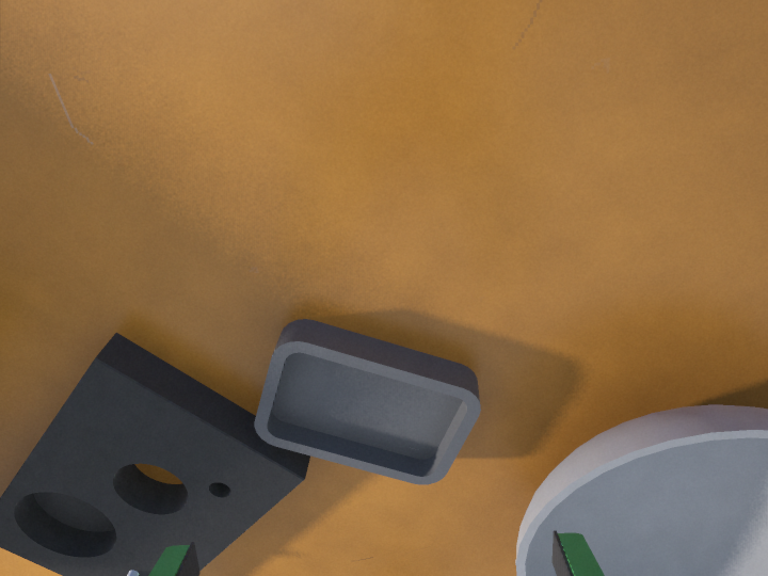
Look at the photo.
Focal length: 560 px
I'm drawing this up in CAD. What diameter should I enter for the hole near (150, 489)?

3 centimeters

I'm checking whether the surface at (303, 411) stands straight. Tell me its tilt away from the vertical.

90°

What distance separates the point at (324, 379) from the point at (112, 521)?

11 centimeters

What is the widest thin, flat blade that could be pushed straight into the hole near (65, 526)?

4 centimeters

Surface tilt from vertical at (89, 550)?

0°

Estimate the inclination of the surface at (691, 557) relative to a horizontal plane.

27°

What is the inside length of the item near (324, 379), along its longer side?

6 centimeters

